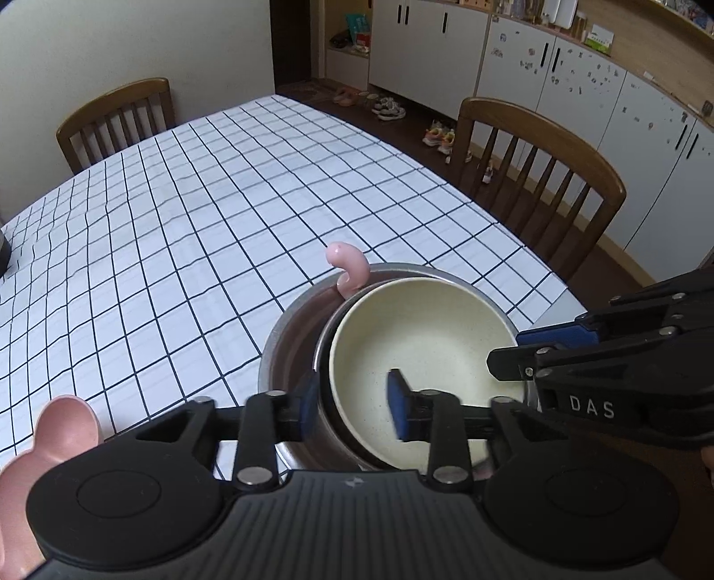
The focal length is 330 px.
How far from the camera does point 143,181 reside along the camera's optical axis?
0.429 meters

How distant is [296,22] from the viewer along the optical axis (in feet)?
7.138

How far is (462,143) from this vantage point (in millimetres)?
748

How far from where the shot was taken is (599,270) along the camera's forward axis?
138.4 cm

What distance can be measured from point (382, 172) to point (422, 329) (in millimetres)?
313

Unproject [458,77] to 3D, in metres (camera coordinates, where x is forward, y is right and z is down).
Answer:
(1.666, 0.645, -1.361)

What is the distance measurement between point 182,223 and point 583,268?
1.693 m

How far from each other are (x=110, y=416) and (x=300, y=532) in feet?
0.911

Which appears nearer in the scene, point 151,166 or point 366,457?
point 366,457

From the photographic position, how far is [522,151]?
1.570 m

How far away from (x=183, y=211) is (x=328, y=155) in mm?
224

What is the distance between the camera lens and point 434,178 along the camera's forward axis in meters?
0.440

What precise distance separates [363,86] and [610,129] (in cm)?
194.9

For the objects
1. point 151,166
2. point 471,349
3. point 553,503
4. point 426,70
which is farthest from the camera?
point 426,70

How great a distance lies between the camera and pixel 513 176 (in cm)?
171.5

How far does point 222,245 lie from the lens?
34.5 cm

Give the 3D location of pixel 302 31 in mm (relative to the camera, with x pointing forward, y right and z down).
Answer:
(2287, -465, -2402)

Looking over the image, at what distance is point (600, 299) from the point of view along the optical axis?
49.90 inches

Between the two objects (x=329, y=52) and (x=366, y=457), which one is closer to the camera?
(x=366, y=457)

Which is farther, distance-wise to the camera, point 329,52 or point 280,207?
point 329,52

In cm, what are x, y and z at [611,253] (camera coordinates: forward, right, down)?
(144.3, 143.3, -24.8)

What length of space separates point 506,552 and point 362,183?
42.8 centimetres

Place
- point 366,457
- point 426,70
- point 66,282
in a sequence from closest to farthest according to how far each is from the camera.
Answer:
point 366,457 < point 66,282 < point 426,70
